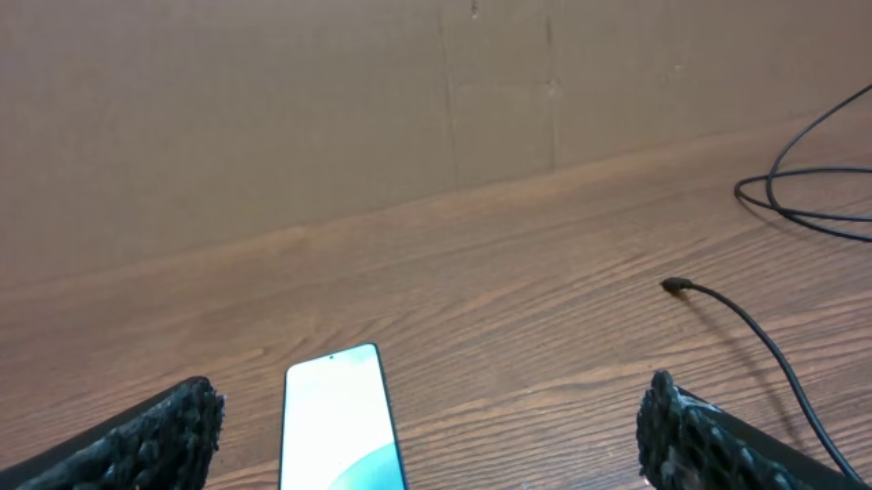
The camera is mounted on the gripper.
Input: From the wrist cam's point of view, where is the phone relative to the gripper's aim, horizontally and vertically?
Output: 6.1 centimetres to the left, then 16.7 centimetres down
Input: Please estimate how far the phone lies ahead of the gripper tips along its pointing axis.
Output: 12.5 centimetres
